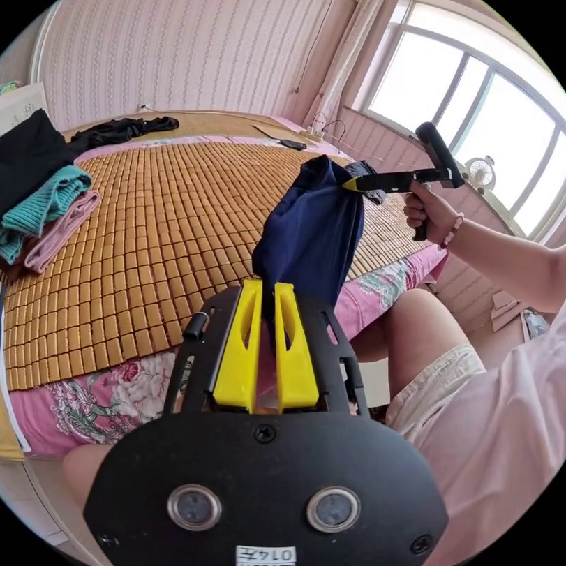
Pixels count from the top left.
Input: Which is more close to camera, the spot at pixel (109, 347) or the spot at pixel (192, 174)? Format: JSON
Output: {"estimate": "spot at pixel (109, 347)"}
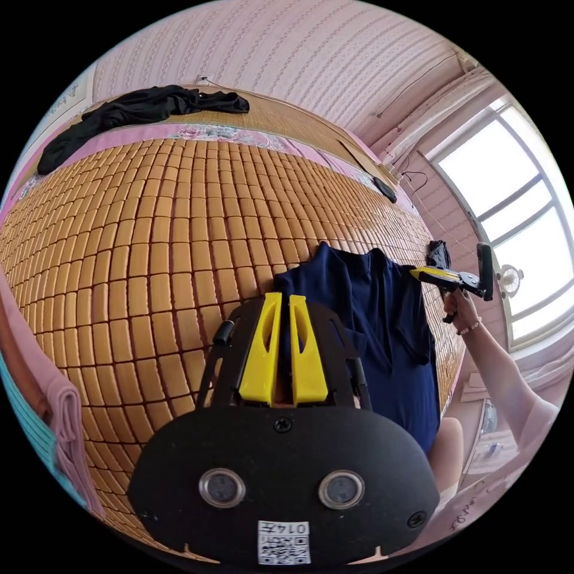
Input: Which is more close to camera, the spot at pixel (389, 222) or the spot at pixel (324, 283)? Format: JSON
Output: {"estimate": "spot at pixel (324, 283)"}
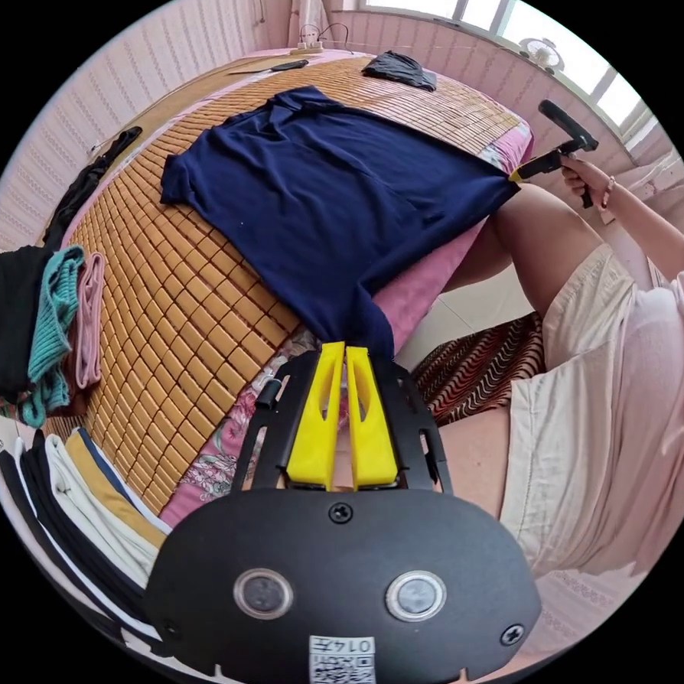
Input: Which is more close to camera, the spot at pixel (522, 359) or the spot at pixel (174, 469)? Format: JSON
Output: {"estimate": "spot at pixel (174, 469)"}
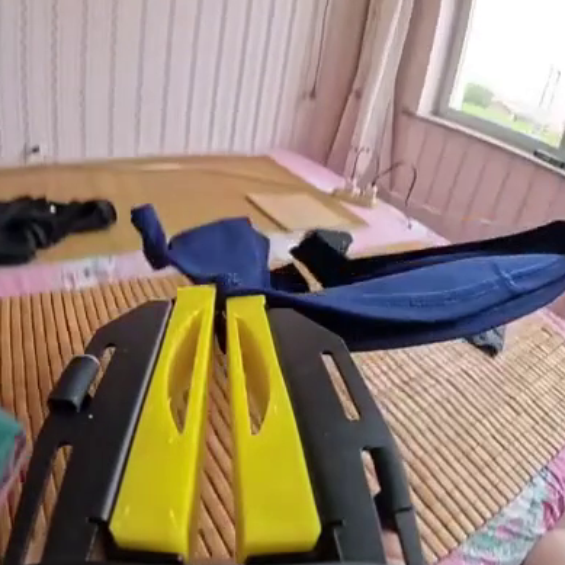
Input: Which is more close to camera, the spot at pixel (555, 356) or the spot at pixel (272, 135)? Format: JSON
Output: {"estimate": "spot at pixel (555, 356)"}
